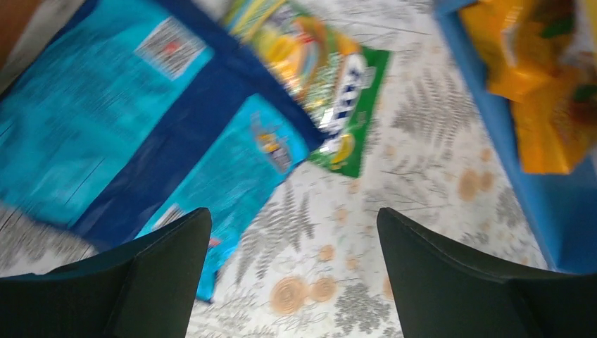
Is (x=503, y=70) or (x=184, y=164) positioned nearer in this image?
(x=184, y=164)

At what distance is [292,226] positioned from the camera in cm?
29.8

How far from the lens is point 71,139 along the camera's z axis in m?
0.181

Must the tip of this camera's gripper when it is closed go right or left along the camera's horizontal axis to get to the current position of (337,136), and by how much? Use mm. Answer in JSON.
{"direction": "right", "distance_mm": 38}

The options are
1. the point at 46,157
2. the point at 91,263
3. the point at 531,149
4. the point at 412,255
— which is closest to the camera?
the point at 91,263

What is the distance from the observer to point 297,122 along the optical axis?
9.56 inches

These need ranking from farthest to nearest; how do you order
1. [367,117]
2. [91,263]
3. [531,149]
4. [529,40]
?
1. [531,149]
2. [529,40]
3. [367,117]
4. [91,263]

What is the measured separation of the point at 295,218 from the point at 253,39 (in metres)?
0.165

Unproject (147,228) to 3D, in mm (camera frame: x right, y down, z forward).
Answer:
(-107, 39, 210)

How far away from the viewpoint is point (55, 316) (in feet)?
0.179

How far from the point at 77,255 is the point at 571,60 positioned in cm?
56.6

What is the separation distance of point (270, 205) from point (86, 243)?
5.78 inches

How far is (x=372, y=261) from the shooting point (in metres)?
0.349

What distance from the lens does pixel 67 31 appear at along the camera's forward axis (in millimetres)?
184

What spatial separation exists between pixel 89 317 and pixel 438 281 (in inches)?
3.44

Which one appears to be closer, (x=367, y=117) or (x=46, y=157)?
(x=46, y=157)

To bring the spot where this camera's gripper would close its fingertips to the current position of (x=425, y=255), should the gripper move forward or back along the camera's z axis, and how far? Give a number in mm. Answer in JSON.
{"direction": "back", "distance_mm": 54}

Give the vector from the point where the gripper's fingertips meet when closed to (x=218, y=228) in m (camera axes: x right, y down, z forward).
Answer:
(-0.058, 0.022, 0.073)

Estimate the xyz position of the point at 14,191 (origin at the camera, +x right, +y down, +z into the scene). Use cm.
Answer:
(-16.6, 1.1, 17.4)

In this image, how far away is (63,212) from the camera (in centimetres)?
19.0

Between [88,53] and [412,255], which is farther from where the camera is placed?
[88,53]

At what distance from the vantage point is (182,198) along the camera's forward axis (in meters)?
0.214

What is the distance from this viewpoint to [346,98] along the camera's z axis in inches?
11.28

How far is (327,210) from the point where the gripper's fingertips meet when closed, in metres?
0.169

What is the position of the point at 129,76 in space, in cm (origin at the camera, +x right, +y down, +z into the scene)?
(-10.7, -6.0, 18.8)

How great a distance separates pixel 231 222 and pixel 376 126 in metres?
0.195

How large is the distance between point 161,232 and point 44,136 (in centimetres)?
13.0
